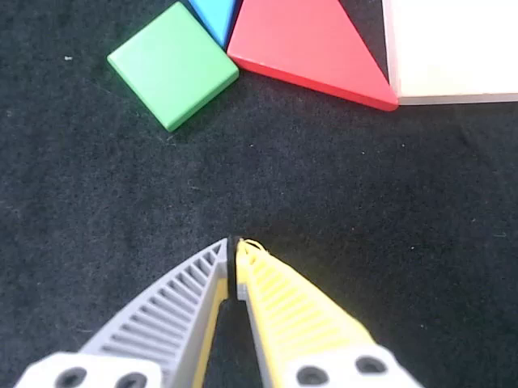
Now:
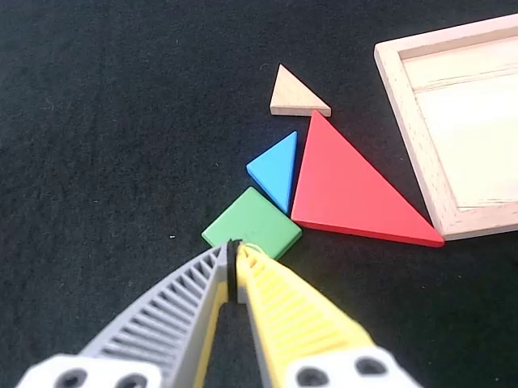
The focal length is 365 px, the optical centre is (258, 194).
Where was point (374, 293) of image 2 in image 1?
[310, 153]
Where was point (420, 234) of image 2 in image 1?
[373, 91]
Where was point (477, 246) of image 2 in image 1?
[430, 115]
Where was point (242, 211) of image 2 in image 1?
[164, 34]
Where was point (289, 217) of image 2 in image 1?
[225, 50]
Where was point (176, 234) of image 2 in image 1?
[74, 56]
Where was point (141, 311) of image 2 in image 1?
on the gripper
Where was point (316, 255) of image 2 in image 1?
[253, 104]
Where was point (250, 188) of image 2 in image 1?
[177, 4]
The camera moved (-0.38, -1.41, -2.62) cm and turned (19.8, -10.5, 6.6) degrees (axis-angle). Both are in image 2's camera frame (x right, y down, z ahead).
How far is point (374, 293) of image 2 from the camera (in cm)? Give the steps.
Same point in image 1: (310, 153)
Lens distortion: small
Without the rotation = (310, 153) rotated by (-19.8, 10.5, -6.6) degrees = (385, 272)
Parallax in y = 272 - 293 = -21 px
Pixels from centre = 272 - 194 = 78 px
Depth = (focal length * move down - pixels from centre * move ahead) / parallax = (365 * (-1.41) - 78 * (-2.62)) / (-21) = (-514.65 - (-204.36)) / (-21) = -310.29 / (-21) = 14.8 cm
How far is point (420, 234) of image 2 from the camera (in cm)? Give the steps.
Same point in image 1: (373, 91)
Lens distortion: small
Without the rotation = (373, 91) rotated by (-19.8, 10.5, -6.6) degrees = (439, 200)
Parallax in y = 200 - 234 = -34 px
Pixels from centre = 200 - 194 = 6 px
Depth = (focal length * move down - pixels from centre * move ahead) / parallax = (365 * (-1.41) - 6 * (-2.62)) / (-34) = (-514.65 - (-15.72)) / (-34) = -498.93 / (-34) = 14.7 cm
